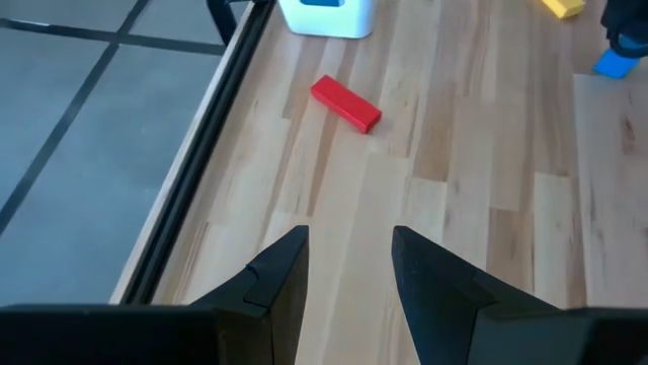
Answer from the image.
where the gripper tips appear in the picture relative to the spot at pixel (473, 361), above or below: Above.
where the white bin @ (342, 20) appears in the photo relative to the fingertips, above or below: Above.
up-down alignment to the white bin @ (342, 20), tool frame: Up 0.11 metres.
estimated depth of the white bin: 0.43 metres.
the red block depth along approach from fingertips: 0.32 metres.
